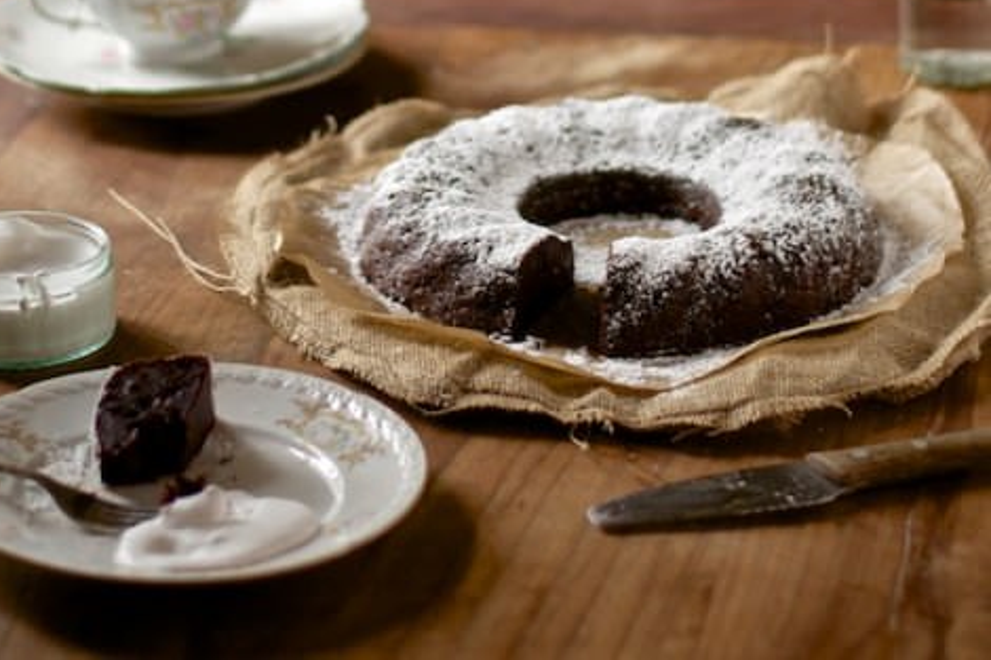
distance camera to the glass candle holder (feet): 4.2
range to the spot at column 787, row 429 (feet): 4.0
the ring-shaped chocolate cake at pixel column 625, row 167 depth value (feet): 4.6
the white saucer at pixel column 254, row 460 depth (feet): 3.9
